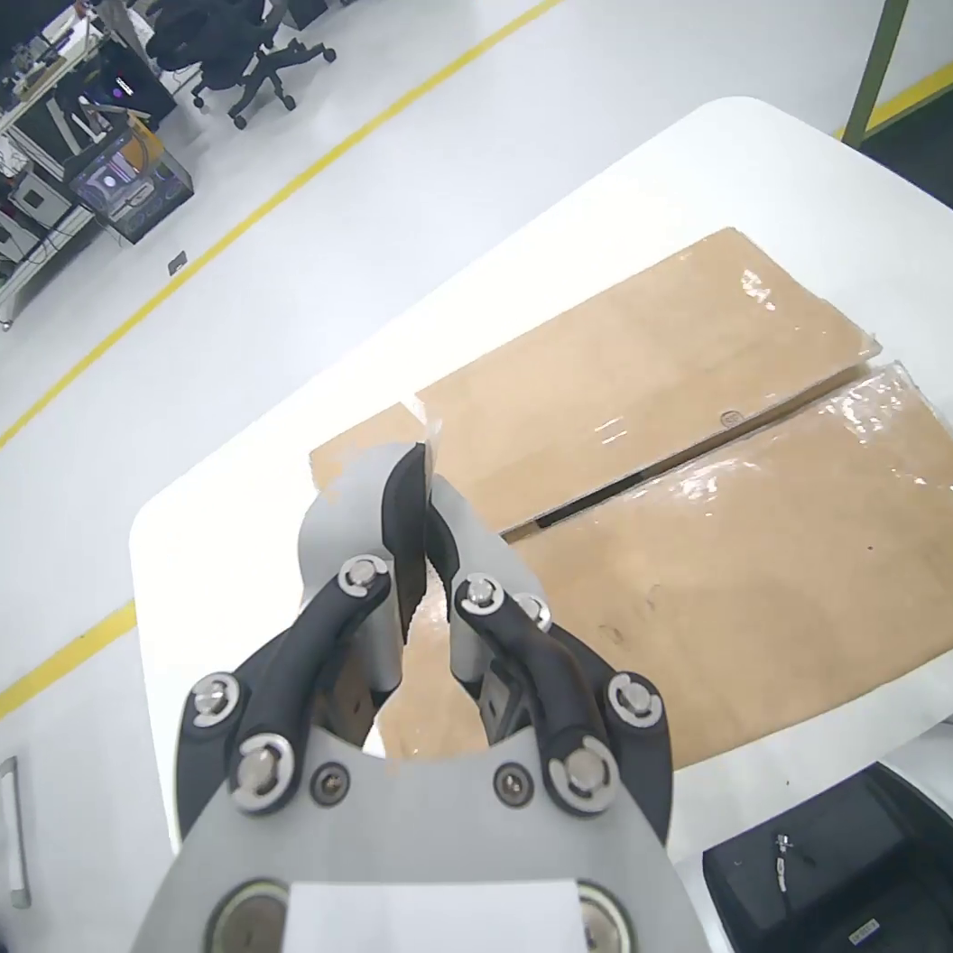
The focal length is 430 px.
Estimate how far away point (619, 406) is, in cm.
24.1
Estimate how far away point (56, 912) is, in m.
1.12
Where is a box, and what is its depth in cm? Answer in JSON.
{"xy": [679, 507], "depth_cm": 21.4}
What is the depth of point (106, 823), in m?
1.17
